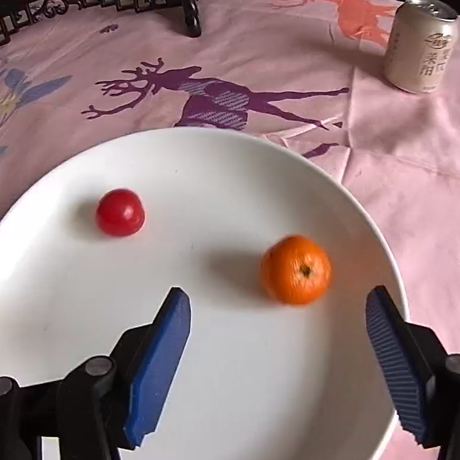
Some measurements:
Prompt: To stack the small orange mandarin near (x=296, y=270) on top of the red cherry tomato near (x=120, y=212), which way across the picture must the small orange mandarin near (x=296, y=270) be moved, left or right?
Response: left

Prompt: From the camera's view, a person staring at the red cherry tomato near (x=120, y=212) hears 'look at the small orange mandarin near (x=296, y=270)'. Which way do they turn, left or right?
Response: right

